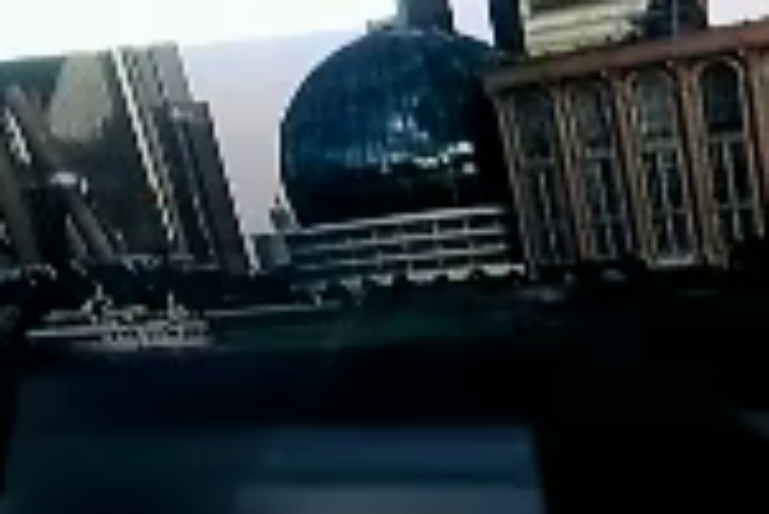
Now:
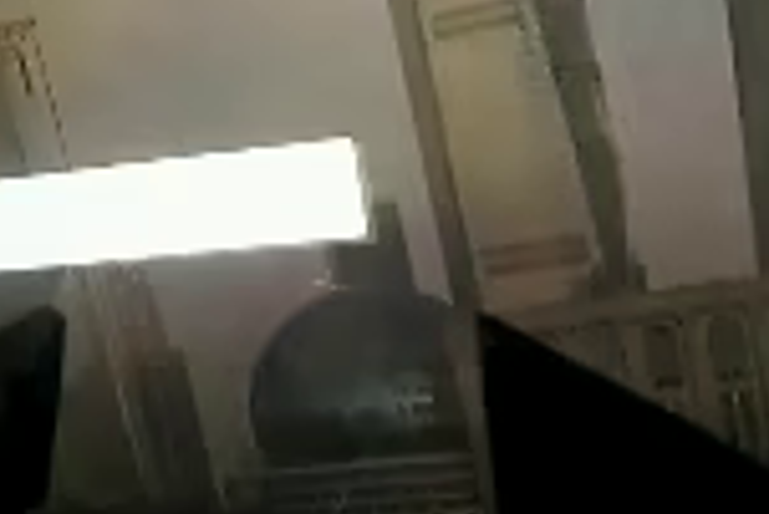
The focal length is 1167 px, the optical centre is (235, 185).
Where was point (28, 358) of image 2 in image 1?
on the gripper
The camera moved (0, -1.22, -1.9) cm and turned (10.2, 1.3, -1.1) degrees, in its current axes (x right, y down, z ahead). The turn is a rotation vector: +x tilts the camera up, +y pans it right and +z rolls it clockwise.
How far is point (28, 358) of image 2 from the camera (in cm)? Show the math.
Match in image 1: it moves with the camera, so can't triangulate
Depth by eye ≈ 14.7 cm
